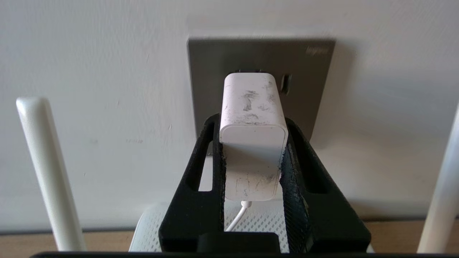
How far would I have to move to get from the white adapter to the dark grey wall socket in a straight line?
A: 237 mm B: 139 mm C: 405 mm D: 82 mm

D

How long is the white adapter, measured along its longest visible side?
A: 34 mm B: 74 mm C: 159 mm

B

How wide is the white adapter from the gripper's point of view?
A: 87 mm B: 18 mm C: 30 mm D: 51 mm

C

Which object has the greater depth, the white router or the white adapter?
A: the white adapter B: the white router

B

